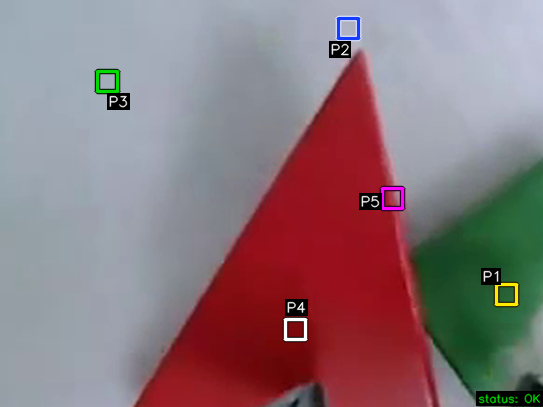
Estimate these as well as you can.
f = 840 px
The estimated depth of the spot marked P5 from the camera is 11.9 cm.
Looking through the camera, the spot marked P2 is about 13.6 cm away.
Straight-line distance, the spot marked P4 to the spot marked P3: 4.9 cm.
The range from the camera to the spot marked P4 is 12.6 cm.
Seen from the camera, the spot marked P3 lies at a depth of 13.7 cm.
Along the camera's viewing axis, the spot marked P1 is 13.0 cm out.
